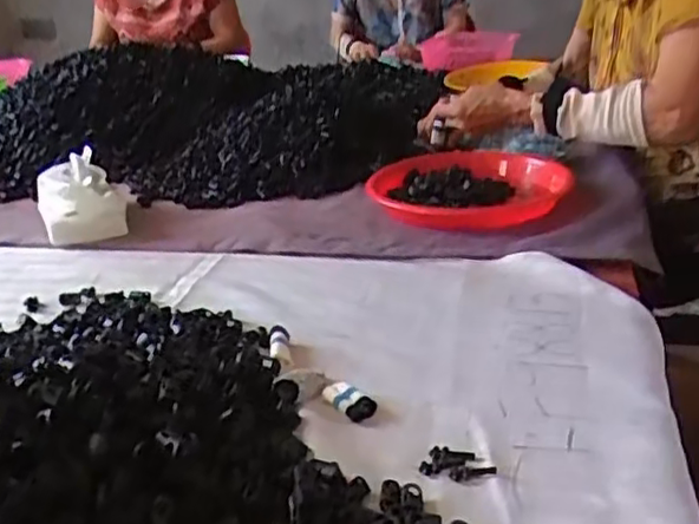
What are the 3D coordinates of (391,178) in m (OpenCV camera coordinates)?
(0.048, -0.095, 0.828)

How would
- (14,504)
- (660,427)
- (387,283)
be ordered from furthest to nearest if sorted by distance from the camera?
(387,283) > (660,427) > (14,504)

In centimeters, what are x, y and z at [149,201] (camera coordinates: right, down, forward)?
(-26.2, -8.0, 96.0)

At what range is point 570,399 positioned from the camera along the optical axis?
0.498 metres

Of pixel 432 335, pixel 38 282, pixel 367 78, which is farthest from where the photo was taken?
pixel 367 78

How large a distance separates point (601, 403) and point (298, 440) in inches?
8.16

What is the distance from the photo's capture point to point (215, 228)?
84.6cm

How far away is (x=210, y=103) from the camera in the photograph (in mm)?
1123

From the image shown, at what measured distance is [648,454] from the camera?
0.437 m

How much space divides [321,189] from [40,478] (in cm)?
57.4

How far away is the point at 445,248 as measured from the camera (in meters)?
0.714

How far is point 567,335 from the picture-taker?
0.567 metres

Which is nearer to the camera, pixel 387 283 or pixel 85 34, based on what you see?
pixel 387 283

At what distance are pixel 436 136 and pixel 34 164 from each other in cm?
59.1

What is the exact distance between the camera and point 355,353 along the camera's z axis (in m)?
0.588

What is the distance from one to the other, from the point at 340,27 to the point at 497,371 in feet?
3.140

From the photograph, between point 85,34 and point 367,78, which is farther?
point 85,34

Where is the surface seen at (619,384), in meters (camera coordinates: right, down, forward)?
(0.189, 0.086, 0.508)

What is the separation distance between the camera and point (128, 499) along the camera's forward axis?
388 millimetres

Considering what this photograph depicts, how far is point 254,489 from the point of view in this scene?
1.357ft

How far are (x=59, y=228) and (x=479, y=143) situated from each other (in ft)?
1.665

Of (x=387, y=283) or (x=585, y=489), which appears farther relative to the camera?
(x=387, y=283)

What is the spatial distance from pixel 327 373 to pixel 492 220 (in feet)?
0.827
